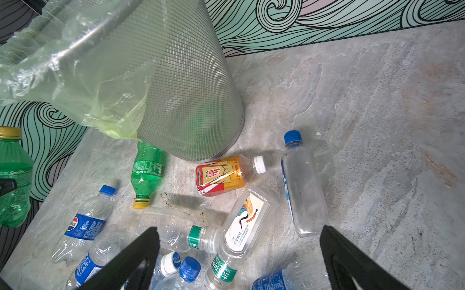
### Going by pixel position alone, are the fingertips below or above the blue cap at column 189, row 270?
above

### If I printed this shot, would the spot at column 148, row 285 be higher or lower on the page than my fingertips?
lower

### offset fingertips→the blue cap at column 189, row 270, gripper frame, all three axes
left 3.0 in, then down 7.8 in, then forward 3.3 in

